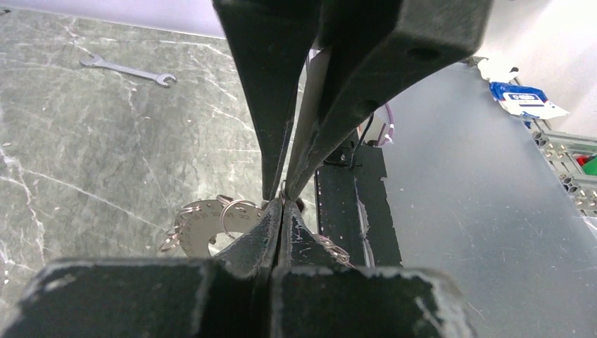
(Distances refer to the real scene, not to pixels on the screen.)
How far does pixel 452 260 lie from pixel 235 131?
0.40 metres

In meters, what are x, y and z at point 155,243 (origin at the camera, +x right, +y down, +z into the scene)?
(-0.182, 0.093, 0.388)

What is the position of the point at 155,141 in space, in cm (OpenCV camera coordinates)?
(-22.5, -4.7, 47.9)

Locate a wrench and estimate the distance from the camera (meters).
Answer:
[127,69], 0.557 meters

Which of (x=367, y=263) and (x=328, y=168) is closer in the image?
(x=367, y=263)

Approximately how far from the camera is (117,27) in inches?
24.63

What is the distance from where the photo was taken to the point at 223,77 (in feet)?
1.96

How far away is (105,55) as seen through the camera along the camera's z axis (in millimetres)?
570

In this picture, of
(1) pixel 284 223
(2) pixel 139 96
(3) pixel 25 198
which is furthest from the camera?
(2) pixel 139 96

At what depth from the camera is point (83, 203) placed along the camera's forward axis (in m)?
0.40

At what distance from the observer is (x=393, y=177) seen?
523 millimetres

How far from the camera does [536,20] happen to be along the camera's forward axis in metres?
0.88

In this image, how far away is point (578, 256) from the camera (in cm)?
50.1

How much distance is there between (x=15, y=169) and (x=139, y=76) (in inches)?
9.56

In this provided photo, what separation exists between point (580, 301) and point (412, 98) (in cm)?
44.7

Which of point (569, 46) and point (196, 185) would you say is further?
point (569, 46)

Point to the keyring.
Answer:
(199, 229)

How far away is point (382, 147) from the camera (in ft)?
1.84

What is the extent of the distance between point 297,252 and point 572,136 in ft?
2.81
